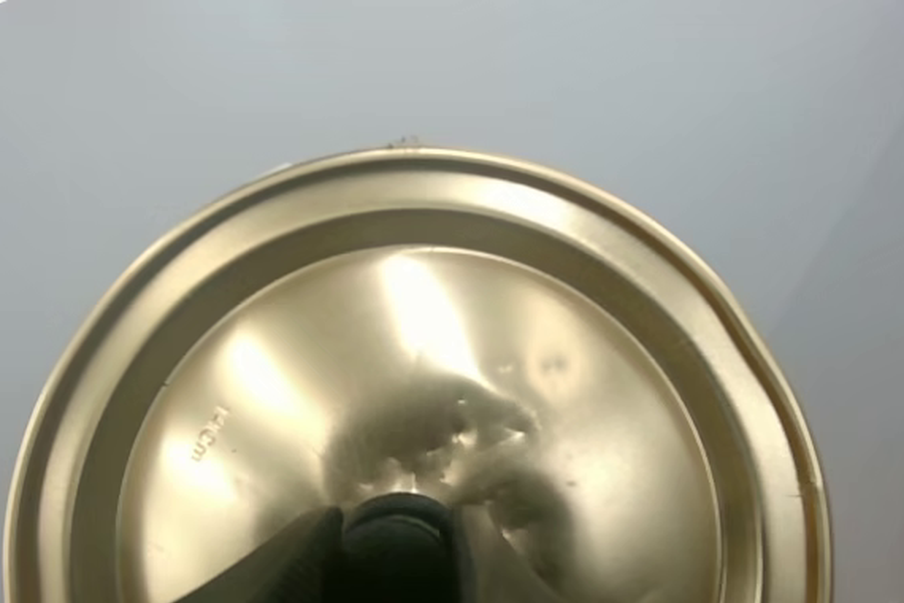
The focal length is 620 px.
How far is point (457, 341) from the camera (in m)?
0.14
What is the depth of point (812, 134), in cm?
48.1
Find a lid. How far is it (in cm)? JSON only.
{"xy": [457, 326], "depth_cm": 14.3}
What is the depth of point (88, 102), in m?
0.33
